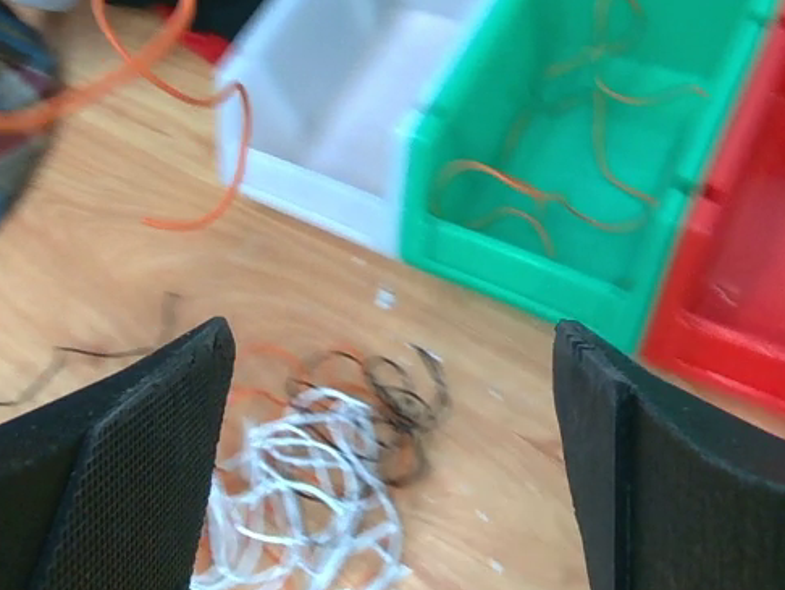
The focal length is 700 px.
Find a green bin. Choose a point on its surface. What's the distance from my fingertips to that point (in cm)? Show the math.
Where the fingertips would meet: at (393, 340), depth: about 14.9 cm
Green bin: at (520, 277), depth: about 31.1 cm
Ahead = object depth - fingertip depth = 31.1 - 14.9 = 16.2 cm
Right of the fingertips: about 5.0 cm
Down from the fingertips: about -0.7 cm
Distance = sqrt(ahead^2 + right^2 + down^2) = sqrt(16.2^2 + 5.0^2 + (-0.7)^2) = 17.0 cm
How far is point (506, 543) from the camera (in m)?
0.300
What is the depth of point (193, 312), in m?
0.395
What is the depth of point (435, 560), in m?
0.304
